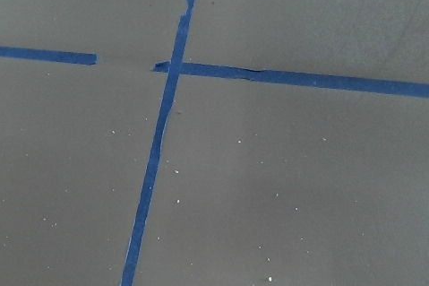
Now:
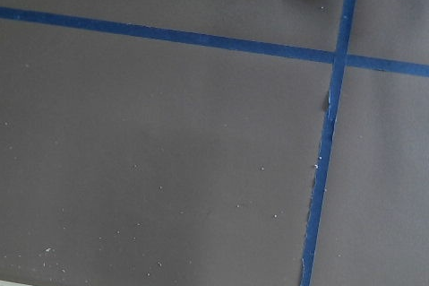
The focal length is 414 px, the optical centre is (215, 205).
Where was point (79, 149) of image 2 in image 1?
[394, 243]
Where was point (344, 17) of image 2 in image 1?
out of view
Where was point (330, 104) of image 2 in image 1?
out of view
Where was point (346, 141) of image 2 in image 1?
out of view
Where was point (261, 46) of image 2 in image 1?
out of view
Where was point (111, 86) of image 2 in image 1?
out of view
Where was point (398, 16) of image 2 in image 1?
out of view
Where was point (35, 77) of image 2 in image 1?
[334, 152]
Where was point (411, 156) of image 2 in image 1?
out of view
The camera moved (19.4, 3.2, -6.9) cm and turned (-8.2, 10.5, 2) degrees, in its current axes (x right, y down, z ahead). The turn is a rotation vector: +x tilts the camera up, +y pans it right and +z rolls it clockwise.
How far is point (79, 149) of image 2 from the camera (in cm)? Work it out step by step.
Same point in image 1: (394, 243)
Lens distortion: small
With the camera's turn undone = (394, 243) rotated by (8.2, -10.5, -2) degrees = (309, 178)
Shift in x = 309 − 79 = 230 px
Pixels from centre = 309 − 215 = 94 px
Depth = (focal length × move right − pixels from centre × move ahead) / shift = (414 × 19.4 − 94 × (-6.9)) / 230 = (8031.6 − (-648.6)) / 230 = 8680.2 / 230 = 37.7 cm
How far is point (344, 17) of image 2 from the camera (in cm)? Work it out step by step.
Same point in image 1: out of view, so can't triangulate
Depth ≈ 36.5 cm
